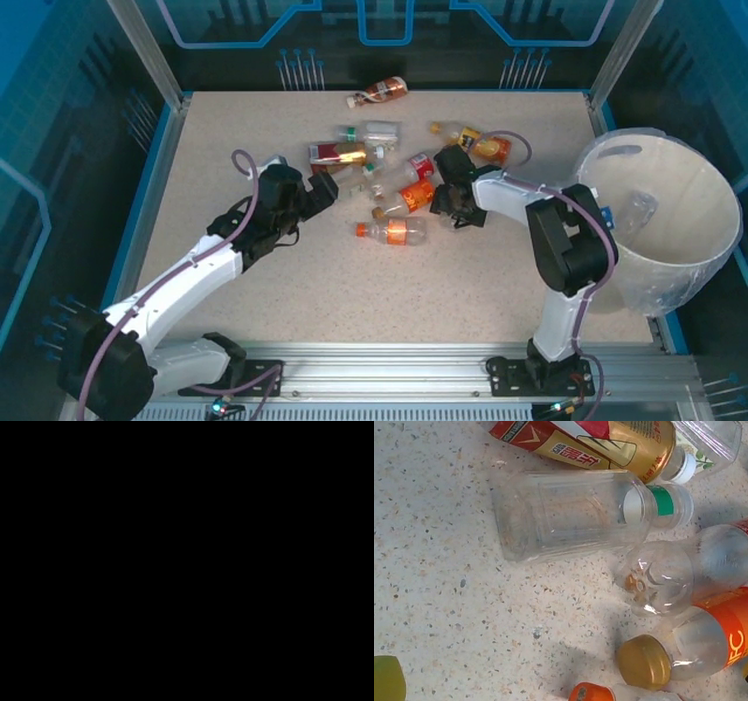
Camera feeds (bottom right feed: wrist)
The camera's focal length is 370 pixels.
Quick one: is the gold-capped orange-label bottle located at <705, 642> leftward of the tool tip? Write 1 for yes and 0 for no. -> 0
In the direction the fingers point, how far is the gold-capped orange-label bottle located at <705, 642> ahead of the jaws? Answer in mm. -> 147 millimetres
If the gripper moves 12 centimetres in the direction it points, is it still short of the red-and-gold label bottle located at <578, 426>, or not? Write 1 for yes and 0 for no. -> 1
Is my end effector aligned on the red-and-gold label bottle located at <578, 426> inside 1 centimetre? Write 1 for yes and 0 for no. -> 0
